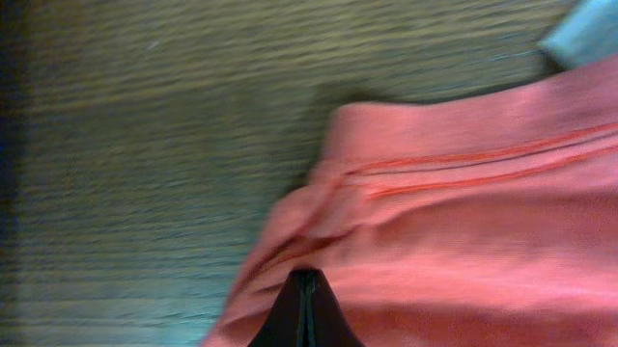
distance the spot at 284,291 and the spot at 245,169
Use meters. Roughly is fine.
Approximately 0.04 meters.
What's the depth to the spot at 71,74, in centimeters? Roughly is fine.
Approximately 10 centimeters.
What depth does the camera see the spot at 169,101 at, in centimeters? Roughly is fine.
Approximately 10 centimeters.
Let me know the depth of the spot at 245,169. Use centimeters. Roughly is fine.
Approximately 10 centimeters.
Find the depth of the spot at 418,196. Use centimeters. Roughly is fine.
Approximately 9 centimeters.
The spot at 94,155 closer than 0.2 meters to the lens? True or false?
True.
